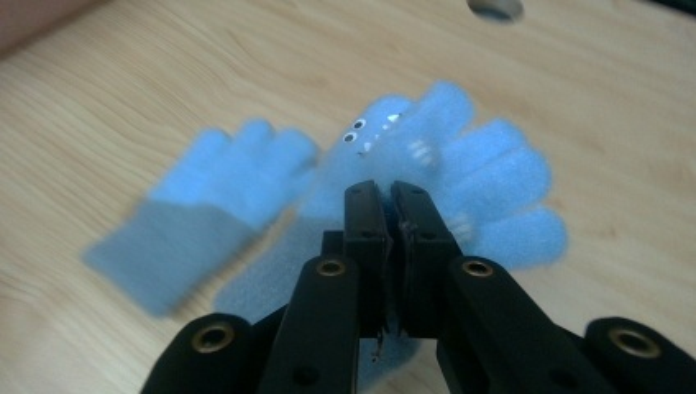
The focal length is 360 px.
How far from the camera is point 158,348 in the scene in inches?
6.77

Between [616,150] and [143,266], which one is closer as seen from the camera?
[143,266]

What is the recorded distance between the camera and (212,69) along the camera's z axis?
10.34 inches

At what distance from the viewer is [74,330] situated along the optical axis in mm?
175

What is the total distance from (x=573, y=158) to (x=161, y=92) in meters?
0.285

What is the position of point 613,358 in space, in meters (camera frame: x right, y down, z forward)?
(0.039, 0.024, 0.052)

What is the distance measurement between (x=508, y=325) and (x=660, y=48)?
1.179ft

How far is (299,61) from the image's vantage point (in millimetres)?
270

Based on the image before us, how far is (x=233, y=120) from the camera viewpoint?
0.788 ft

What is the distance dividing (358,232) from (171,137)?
19.8 centimetres

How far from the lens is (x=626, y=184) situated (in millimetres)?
225

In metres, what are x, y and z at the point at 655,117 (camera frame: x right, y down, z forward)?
(0.221, -0.057, 0.254)

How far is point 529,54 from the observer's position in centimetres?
28.2

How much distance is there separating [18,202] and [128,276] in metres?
0.101

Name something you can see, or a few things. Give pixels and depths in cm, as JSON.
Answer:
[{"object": "flat glove", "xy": [222, 206], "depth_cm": 19.5}]

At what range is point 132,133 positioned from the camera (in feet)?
0.763

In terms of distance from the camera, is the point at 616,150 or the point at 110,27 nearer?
the point at 616,150

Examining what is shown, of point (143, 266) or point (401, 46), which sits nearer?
point (143, 266)
